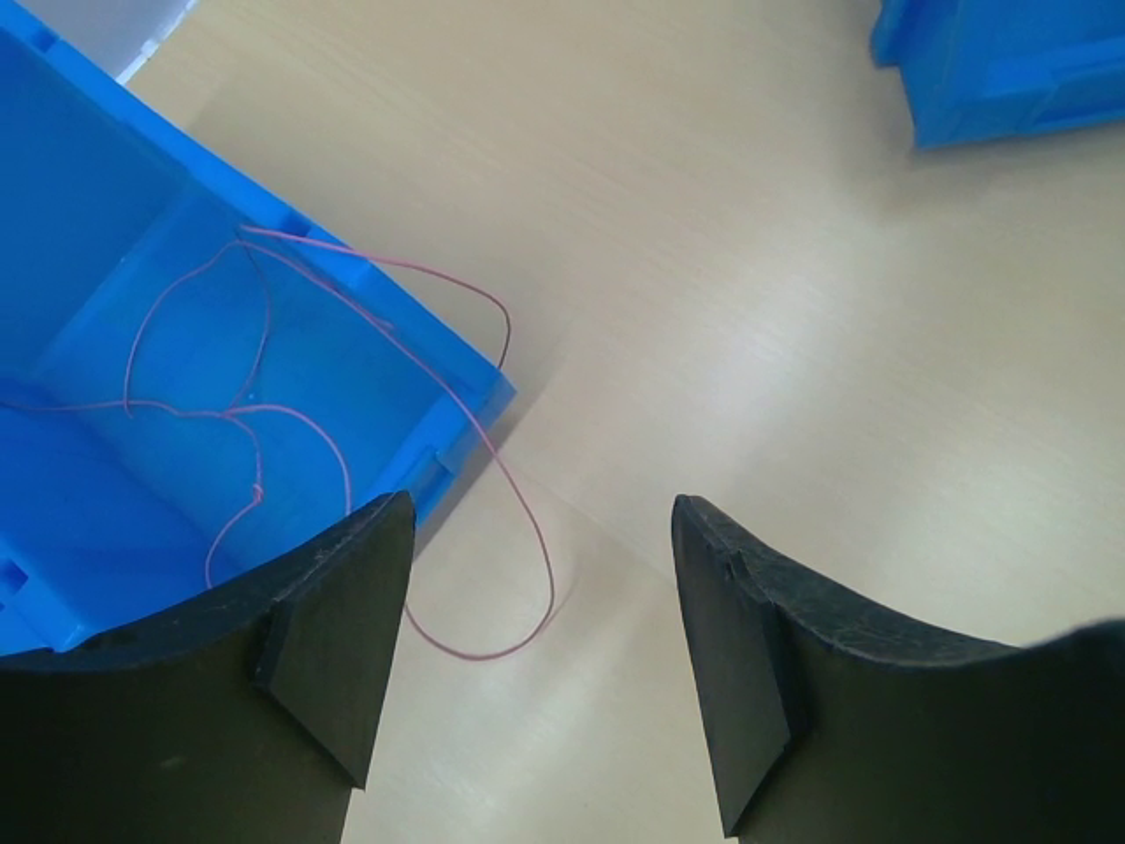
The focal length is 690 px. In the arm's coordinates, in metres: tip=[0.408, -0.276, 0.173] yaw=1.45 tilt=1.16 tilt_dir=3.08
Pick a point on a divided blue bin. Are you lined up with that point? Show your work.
Divided blue bin: at (115, 502)
Where the gripper would land if lowered straight down: (608, 560)
Offset right in the image ≈ -0.203 m
Offset up in the image ≈ 0.025 m
Image right, in the arm's axes = (cos(yaw), sin(yaw)) = (cos(1.45), sin(1.45)) = (0.121, 0.993)
Image up, in the arm's axes = (-sin(yaw), cos(yaw)) = (-0.993, 0.121)
Move = offset right × image right + offset up × image up = -0.203 × (0.121, 0.993) + 0.025 × (-0.993, 0.121) = (-0.049, -0.199) m
Target = tip + move = (0.408, -0.276) + (-0.049, -0.199) = (0.359, -0.475) m
Distance to move = √((-0.049)² + (-0.199)²) = 0.205 m
Lined up (within 0.02 m)? 0.205 ≥ 0.02, so no
